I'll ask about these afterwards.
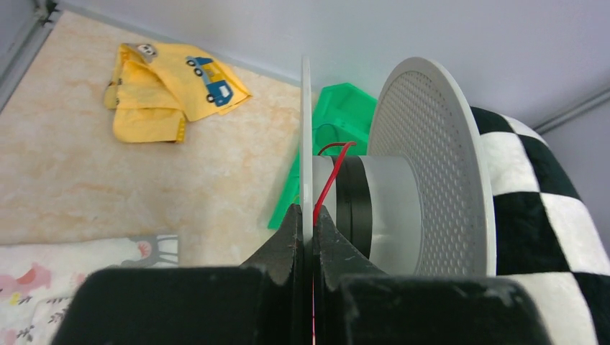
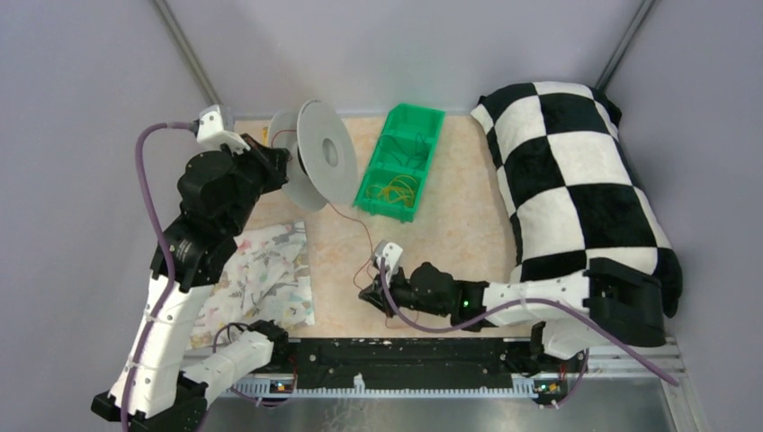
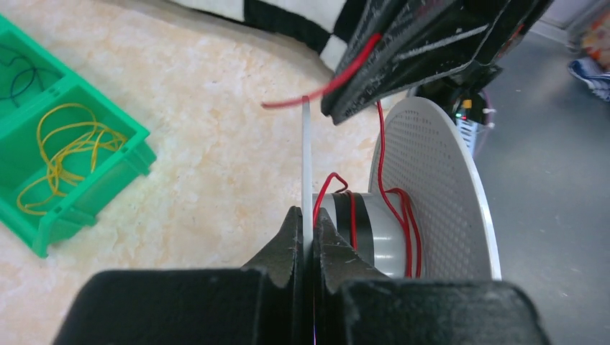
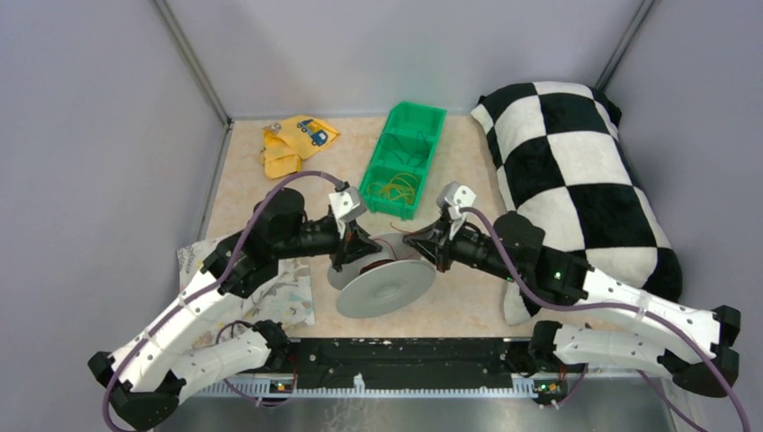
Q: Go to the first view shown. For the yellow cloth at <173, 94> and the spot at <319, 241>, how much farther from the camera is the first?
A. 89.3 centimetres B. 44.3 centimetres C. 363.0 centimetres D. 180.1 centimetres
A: B
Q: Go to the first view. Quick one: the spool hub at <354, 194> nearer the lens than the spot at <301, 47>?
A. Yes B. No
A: A
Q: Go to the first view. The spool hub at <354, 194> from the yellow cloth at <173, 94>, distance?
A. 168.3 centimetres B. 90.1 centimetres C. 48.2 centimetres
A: C
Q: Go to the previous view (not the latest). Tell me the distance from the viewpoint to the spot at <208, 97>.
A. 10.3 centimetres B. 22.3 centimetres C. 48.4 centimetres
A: C
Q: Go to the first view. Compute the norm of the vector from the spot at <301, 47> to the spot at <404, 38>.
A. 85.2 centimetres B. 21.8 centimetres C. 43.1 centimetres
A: B
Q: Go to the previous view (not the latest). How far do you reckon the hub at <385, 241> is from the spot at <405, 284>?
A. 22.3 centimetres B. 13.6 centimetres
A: B
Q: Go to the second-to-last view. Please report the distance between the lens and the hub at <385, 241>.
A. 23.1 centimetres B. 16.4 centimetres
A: B
